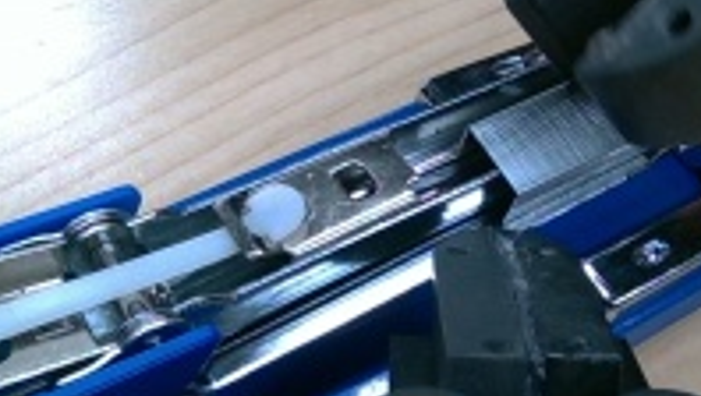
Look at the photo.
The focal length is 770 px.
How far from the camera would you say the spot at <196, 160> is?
5.7 in

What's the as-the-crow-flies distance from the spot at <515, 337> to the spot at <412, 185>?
1.3 in

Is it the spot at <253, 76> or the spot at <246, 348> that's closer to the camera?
the spot at <246, 348>

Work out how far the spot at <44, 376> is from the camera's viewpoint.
3.2 in

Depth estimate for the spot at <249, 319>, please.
3.8 in

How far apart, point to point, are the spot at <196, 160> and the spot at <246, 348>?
2.2 in

